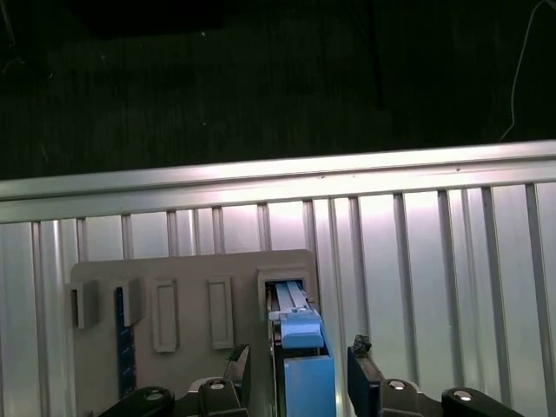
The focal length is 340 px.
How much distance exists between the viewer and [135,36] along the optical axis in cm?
112.9

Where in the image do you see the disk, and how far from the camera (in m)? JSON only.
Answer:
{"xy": [294, 304], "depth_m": 0.194}

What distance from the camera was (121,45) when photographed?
1126mm

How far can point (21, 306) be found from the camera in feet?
0.959

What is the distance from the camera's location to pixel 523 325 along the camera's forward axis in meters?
0.299

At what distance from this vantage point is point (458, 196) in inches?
11.90

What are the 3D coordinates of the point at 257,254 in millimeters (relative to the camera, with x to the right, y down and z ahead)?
(-17, 36, 290)

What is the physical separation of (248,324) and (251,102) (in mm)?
963

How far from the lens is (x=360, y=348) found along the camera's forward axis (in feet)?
0.474

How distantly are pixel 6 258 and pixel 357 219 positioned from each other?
1.005ft

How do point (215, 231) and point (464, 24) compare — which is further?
point (464, 24)

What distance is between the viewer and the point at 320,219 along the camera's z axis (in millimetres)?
299

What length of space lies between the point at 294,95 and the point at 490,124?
0.671 m

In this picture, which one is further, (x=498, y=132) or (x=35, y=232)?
(x=498, y=132)

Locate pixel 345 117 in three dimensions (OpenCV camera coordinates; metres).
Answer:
(0.223, -0.314, 1.137)

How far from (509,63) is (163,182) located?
133.7 cm

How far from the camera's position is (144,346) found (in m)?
0.284
